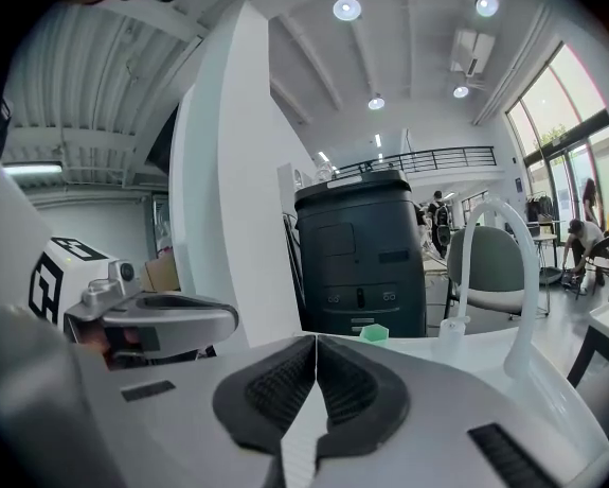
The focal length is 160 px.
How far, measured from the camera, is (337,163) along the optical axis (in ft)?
19.309

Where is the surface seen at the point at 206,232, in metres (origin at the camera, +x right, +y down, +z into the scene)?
(-0.247, -0.030, 0.371)

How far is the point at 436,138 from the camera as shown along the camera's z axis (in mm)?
3954

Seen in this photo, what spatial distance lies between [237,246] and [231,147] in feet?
0.841

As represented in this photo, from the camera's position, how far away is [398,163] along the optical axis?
4.878 m

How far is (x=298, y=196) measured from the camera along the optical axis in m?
0.651

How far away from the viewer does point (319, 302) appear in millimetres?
684

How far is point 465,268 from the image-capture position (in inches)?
8.55

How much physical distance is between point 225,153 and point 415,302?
2.689 feet

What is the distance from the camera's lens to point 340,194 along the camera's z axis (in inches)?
24.18

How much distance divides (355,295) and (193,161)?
0.730 m

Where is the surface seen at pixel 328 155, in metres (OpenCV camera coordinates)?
(0.904, -3.462, 5.796)

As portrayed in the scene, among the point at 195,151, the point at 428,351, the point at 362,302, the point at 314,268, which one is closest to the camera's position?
the point at 428,351

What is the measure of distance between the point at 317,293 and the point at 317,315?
11.0 centimetres

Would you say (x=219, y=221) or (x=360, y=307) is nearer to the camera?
(x=219, y=221)

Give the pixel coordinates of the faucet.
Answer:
[527,291]

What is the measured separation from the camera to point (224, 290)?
1.174 feet

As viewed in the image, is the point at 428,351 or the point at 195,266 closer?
the point at 428,351
